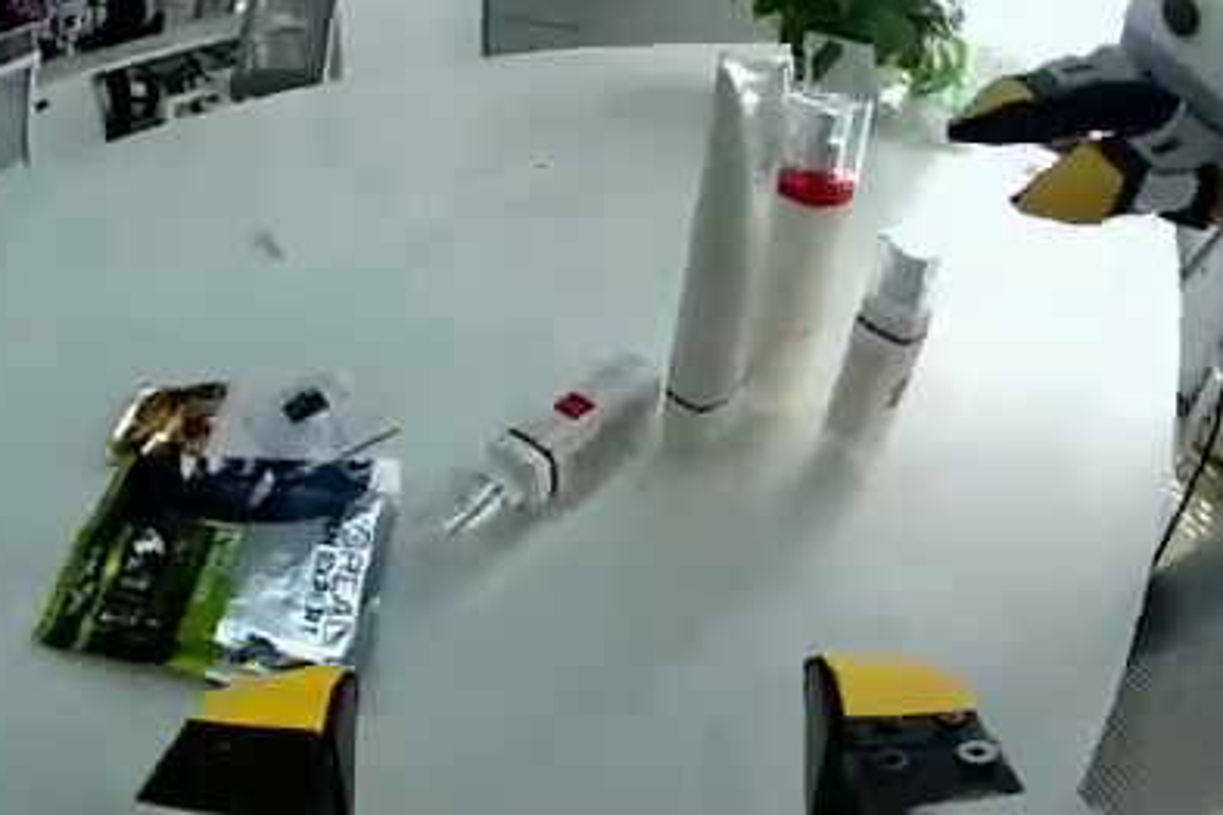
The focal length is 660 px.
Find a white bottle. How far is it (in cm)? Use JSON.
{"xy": [543, 458], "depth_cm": 26.8}
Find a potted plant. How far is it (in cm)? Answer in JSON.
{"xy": [869, 10], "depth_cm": 79.0}
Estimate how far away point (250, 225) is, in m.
0.509
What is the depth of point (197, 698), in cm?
19.2
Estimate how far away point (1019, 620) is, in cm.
22.4
